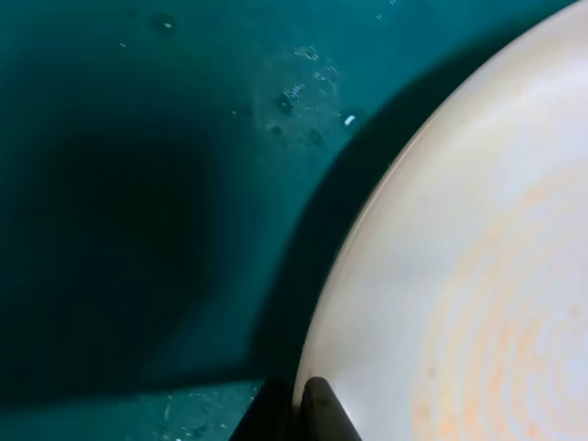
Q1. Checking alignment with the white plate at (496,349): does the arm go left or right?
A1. Right

